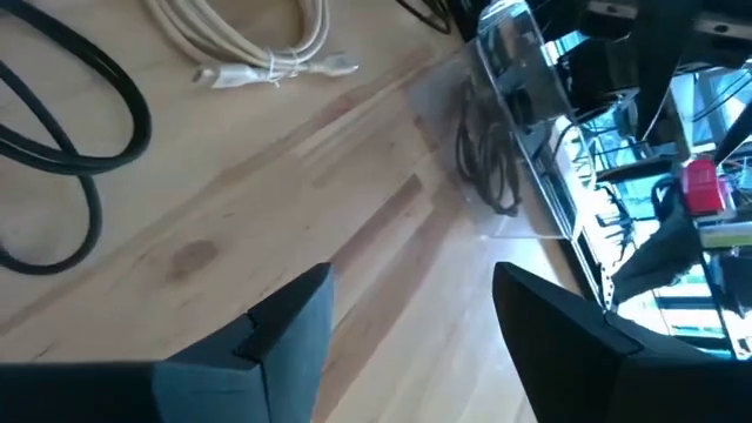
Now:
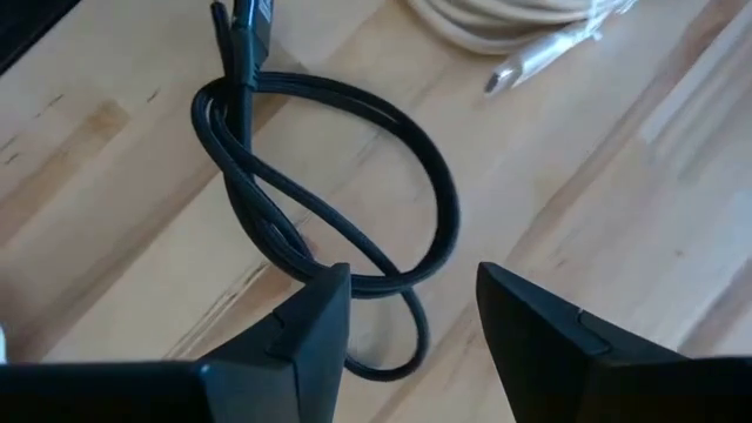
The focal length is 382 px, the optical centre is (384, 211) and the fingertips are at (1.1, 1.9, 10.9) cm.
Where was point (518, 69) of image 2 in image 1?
[217, 74]
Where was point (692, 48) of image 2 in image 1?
[332, 113]
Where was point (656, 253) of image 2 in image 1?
[293, 224]
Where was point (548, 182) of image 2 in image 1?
[227, 159]
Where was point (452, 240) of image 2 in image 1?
[145, 143]
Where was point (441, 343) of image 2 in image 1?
[111, 255]
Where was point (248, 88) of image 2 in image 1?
out of view
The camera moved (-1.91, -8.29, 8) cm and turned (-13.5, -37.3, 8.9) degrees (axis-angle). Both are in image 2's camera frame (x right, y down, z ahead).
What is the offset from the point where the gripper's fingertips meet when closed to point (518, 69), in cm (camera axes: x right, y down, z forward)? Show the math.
In image 1: (217, 74)
Lens distortion: small
Corrected for the turn = (217, 74) rotated by (13.5, 37.3, -8.9) degrees = (446, -15)
Disparity in y = -15 - 69 = -84 px
Pixels from centre = -15 - 211 = -226 px
Depth = (focal length * move down - pixels from centre * move ahead) / disparity = (382 * (-8.29) - (-226) * 8) / (-84) = (-3166.78 - (-1808)) / (-84) = -1358.78 / (-84) = 16.2 cm
Right of the camera = (x - centre x) * depth / focal length = (518 - 384) * 16.2 / 382 = 5.7 cm
Down from the camera = (y - centre y) * depth / focal length = (69 - 211) * 16.2 / 382 = -6.0 cm
From the fingertips = (right, down, depth) - fingertips = (5.7, -6.0, 16.2) - (1.1, 1.9, 10.9) = (4.6, -7.9, 5.3) cm
If I closed now, would that point be between the fingertips? no
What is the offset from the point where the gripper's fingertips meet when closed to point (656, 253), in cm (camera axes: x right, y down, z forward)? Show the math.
In image 1: (293, 224)
Lens distortion: small
Corrected for the turn = (293, 224) rotated by (13.5, 37.3, -8.9) degrees = (550, 122)
Disparity in y = 122 - 253 = -131 px
Pixels from centre = 122 - 211 = -89 px
Depth = (focal length * move down - pixels from centre * move ahead) / disparity = (382 * (-8.29) - (-89) * 8) / (-131) = (-3166.78 - (-712)) / (-131) = -2454.78 / (-131) = 18.7 cm
Right of the camera: about 13.5 cm
Down from the camera: about 2.1 cm
From the fingertips = (right, down, depth) - fingertips = (13.5, 2.1, 18.7) - (1.1, 1.9, 10.9) = (12.4, 0.2, 7.8) cm
If I closed now, would that point be between the fingertips? no
